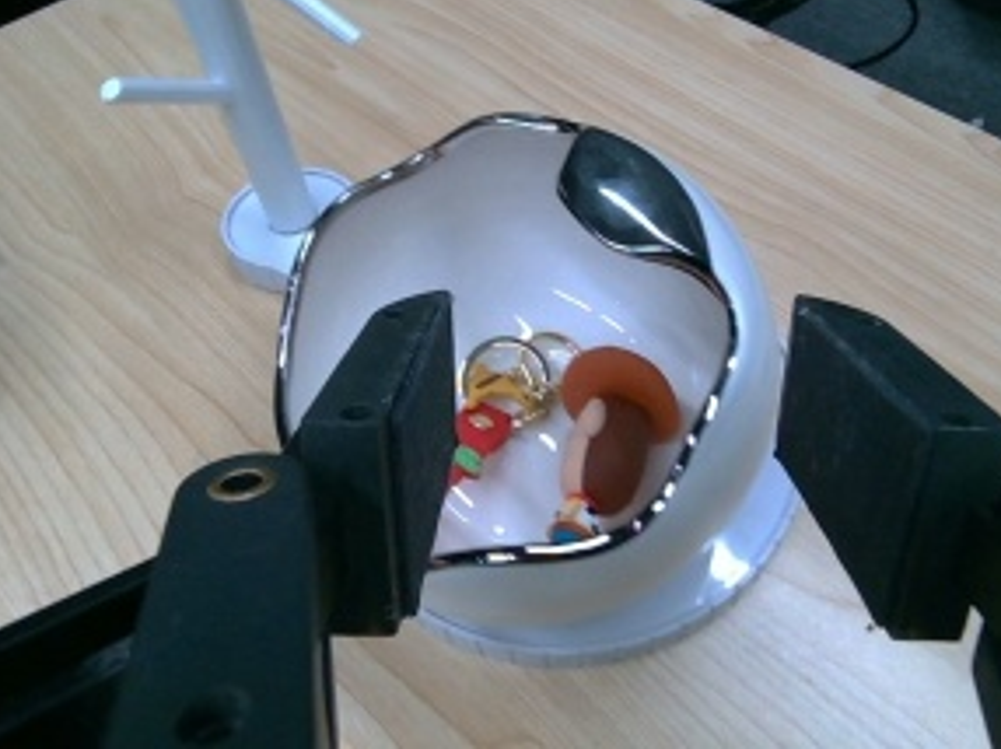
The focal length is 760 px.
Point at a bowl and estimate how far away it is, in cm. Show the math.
Pixel: (537, 215)
Edge pixels: (391, 168), (713, 609)
Size in pixels = sqrt((713 - 391)^2 + (609 - 168)^2) = 546 px
True size ≈ 16.1 cm
Distance = focal length * true size / size in pixels = 760 * 16.1 / 546 = 22.4 cm
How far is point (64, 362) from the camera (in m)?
0.295
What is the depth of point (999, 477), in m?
0.074
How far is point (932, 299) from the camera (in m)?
0.303
